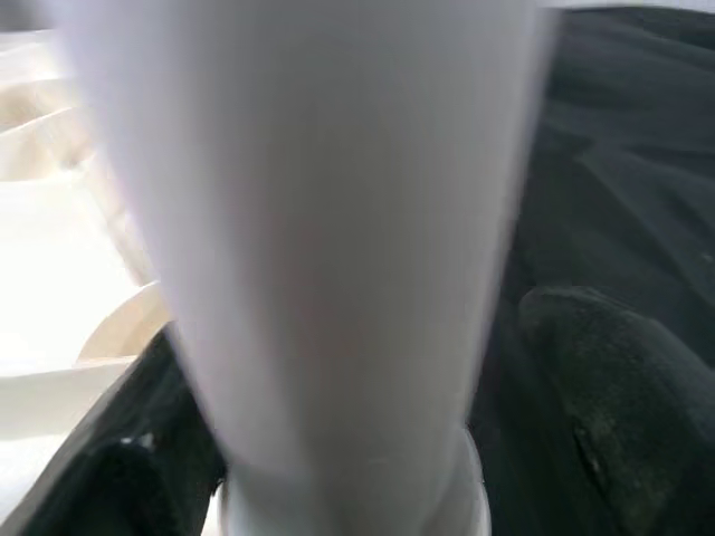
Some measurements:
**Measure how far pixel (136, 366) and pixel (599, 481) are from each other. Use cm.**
7.2

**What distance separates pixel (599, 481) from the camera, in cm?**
7.0

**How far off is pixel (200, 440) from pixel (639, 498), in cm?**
6.3

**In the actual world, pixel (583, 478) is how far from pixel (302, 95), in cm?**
7.7

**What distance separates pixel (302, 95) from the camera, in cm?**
3.8

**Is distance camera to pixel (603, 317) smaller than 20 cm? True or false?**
True.

